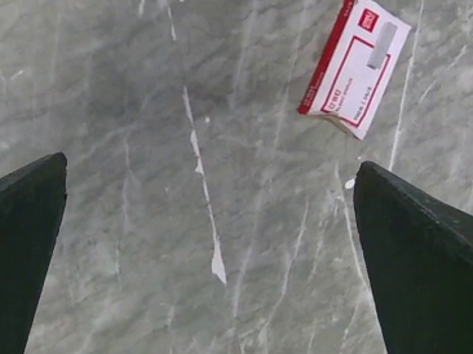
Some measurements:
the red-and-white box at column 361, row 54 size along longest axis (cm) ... 6.4
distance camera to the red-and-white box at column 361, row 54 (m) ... 0.262
